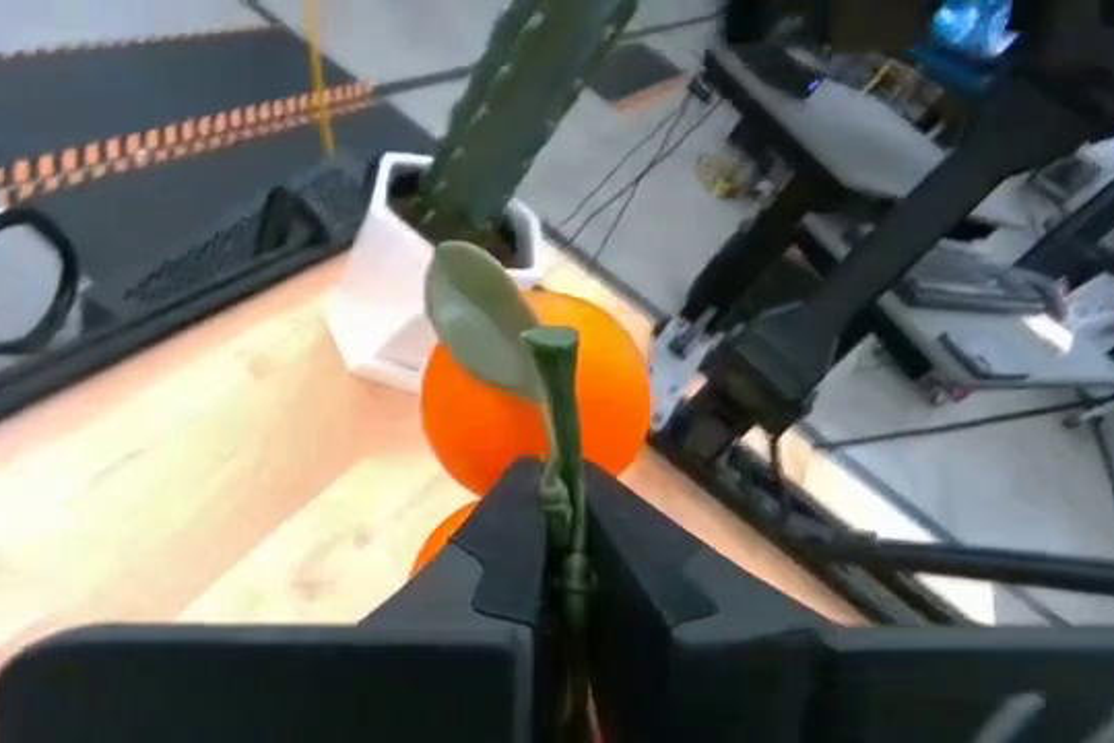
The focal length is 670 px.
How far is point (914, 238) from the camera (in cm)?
48.2
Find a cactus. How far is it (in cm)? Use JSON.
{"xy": [555, 34], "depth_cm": 36.0}
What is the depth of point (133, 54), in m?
2.187
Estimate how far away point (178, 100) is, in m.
2.120
